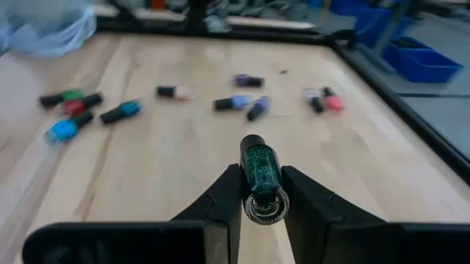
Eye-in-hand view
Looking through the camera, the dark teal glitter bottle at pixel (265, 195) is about 8.4 centimetres away.
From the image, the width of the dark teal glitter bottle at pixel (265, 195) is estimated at 1.4 centimetres.
